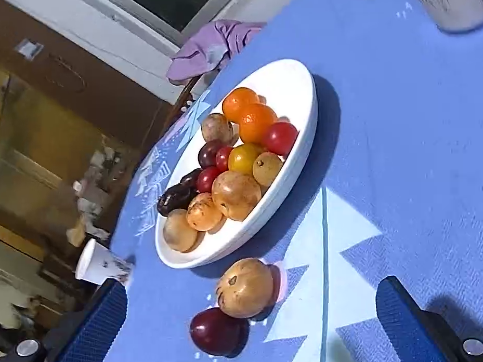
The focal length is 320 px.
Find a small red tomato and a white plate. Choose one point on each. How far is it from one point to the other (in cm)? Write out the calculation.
Small red tomato: pixel (281, 136), depth ≈ 27.3 cm
White plate: pixel (283, 82), depth ≈ 34.0 cm
Offset in the image plane ≈ 7.4 cm
Depth offset = 34.0 − 27.3 = 6.7 cm
Total distance = √(offset in the image plane² + depth offset²) = √(7.4² + 6.7²) = 10.0 cm
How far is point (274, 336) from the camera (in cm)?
20.9
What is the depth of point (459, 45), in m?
0.19
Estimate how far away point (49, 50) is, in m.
1.16
